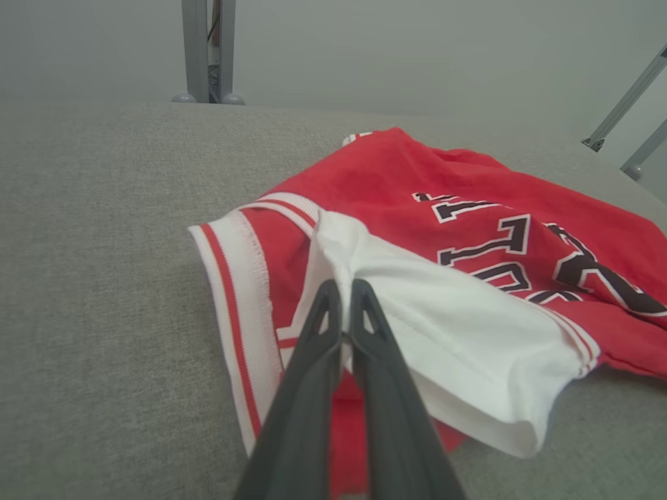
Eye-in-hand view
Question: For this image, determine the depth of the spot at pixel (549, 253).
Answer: 195 millimetres

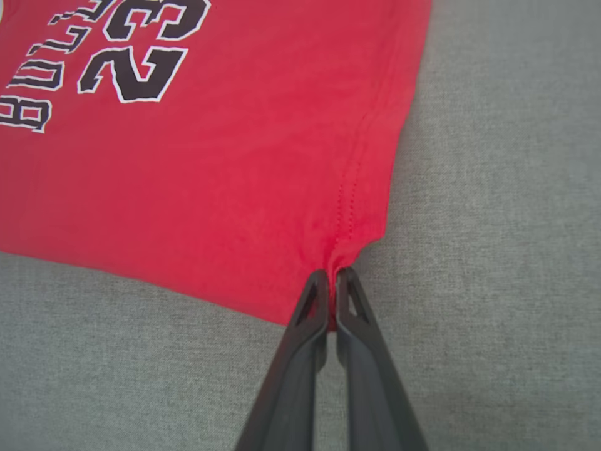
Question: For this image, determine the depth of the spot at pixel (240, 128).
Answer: 170 millimetres

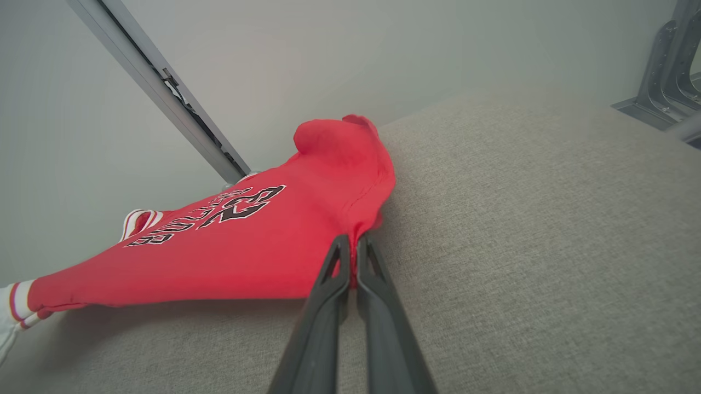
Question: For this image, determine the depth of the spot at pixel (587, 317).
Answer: 131 millimetres

